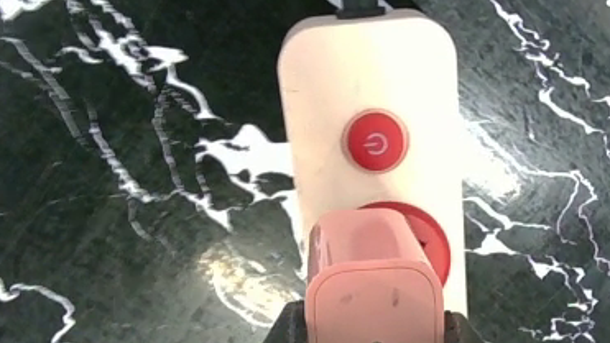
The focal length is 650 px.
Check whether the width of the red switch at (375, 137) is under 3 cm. Yes
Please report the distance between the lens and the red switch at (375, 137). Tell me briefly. About 17.1 cm.
